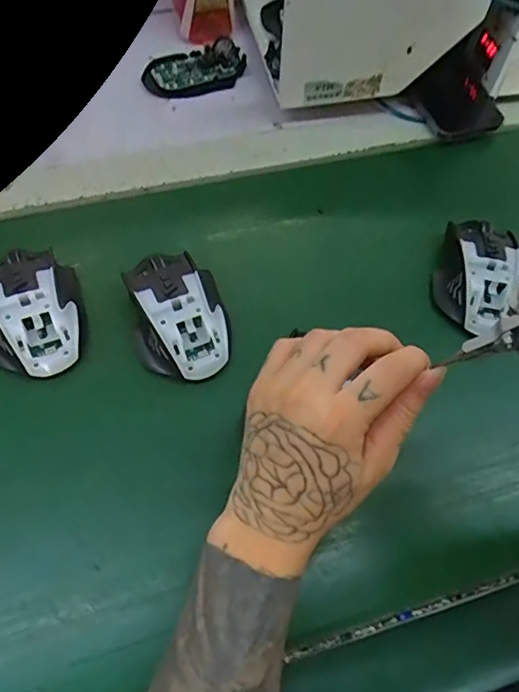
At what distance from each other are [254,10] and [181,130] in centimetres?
20.2

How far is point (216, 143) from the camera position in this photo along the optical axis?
0.55 m

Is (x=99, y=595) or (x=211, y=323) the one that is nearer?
(x=99, y=595)

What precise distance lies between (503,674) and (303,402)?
21.7 cm

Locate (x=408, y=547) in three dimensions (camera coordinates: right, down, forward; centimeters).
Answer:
(11.9, 16.1, 43.4)

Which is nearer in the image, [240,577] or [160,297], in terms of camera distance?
[240,577]

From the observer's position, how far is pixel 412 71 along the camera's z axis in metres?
0.53

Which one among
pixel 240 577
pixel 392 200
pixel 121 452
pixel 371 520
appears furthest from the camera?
pixel 392 200

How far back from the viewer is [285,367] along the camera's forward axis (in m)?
0.30

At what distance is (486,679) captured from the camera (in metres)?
0.32

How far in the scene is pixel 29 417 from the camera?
1.304ft

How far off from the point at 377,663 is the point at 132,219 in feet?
1.94

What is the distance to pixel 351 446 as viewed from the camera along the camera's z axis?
0.27m

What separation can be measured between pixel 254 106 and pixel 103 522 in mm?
440

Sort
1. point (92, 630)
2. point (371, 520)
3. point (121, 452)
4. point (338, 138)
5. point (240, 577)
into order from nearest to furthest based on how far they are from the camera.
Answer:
1. point (240, 577)
2. point (92, 630)
3. point (121, 452)
4. point (371, 520)
5. point (338, 138)

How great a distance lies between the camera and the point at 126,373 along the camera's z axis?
415mm

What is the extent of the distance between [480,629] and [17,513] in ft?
1.02

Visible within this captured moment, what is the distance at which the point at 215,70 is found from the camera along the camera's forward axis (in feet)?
1.96

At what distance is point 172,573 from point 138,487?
0.205 feet

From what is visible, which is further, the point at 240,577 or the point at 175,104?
the point at 175,104

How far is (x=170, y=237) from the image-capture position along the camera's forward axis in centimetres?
74.8

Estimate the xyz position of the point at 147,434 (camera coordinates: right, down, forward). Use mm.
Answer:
(-82, 65, 395)

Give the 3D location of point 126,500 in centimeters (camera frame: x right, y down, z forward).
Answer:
(-9.2, 10.7, 37.5)
